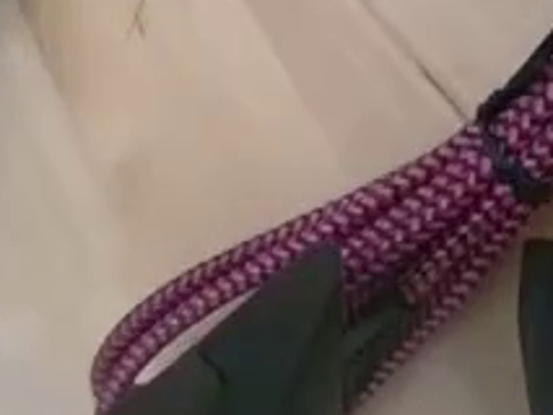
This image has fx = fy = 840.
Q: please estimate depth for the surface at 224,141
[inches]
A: roughly 5 inches
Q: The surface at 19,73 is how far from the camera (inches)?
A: roughly 7 inches
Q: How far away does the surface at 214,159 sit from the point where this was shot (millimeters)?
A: roughly 137 millimeters
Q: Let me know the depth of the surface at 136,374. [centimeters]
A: roughly 13 centimeters
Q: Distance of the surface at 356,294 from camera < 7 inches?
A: yes
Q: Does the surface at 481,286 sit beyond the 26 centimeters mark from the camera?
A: no
